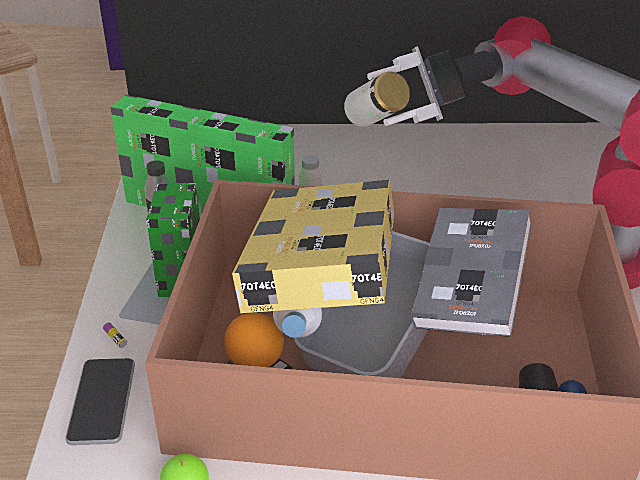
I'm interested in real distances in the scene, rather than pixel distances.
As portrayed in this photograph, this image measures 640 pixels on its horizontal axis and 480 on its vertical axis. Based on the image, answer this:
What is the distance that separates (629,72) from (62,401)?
1.303 metres

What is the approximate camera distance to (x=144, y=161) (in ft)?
4.754

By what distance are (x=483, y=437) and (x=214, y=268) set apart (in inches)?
20.01

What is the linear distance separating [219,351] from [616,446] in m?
0.566

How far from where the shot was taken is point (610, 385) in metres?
1.098

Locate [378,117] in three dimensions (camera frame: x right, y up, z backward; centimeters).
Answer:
(9.8, 20.5, -135.5)

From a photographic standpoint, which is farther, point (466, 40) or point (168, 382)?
point (466, 40)

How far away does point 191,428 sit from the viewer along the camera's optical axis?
1.025 meters

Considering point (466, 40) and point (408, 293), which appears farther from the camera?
point (466, 40)

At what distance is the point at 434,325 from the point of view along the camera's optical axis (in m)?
1.083

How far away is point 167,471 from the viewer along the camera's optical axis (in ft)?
3.219

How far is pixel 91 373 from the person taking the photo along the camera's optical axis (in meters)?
1.167

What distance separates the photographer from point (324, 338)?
1.182 meters

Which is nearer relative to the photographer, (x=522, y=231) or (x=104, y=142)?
(x=522, y=231)

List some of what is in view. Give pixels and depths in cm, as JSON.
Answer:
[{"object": "can", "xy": [377, 99], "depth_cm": 130.5}]

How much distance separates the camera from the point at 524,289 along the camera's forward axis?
4.355 ft

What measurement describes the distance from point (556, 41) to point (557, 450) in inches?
38.40

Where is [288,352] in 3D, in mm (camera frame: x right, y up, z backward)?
(-47, -168, -1209)
